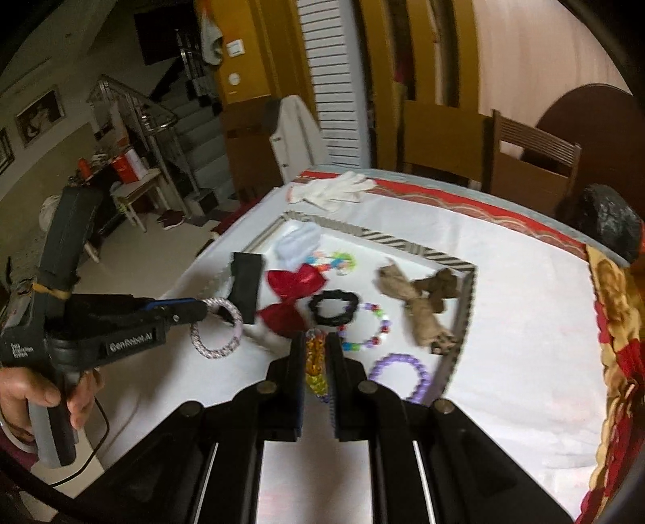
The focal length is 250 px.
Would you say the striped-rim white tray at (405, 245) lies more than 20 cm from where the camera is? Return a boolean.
True
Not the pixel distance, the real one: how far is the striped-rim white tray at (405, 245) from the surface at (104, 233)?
358.4 cm
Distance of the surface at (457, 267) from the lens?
30.4 cm
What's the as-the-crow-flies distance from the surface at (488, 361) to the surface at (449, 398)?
7.3 cm
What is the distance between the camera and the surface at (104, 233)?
238.6 cm
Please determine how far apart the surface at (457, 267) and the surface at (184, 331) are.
41.1 cm
